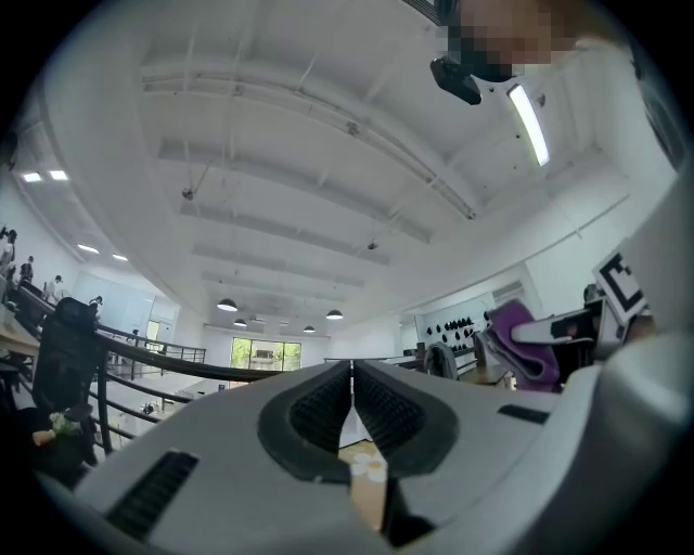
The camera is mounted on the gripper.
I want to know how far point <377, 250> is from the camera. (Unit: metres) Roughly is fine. 4.40 m
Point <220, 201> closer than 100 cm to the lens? no
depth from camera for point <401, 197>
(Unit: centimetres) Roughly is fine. 284 cm
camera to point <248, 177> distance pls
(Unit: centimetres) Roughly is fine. 224 cm
